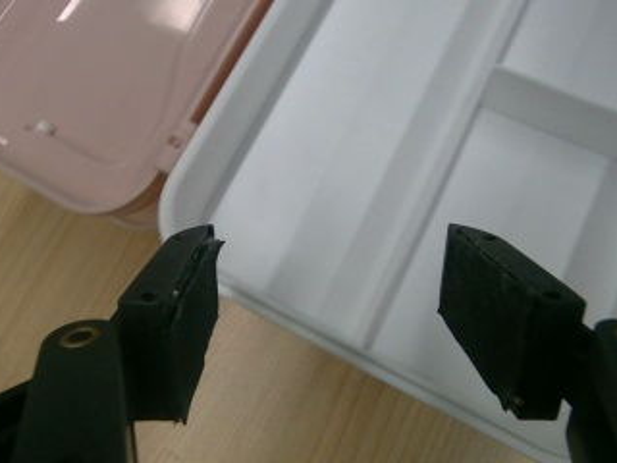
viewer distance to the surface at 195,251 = 0.086 metres
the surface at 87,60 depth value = 0.199 metres
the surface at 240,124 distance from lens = 0.156 metres
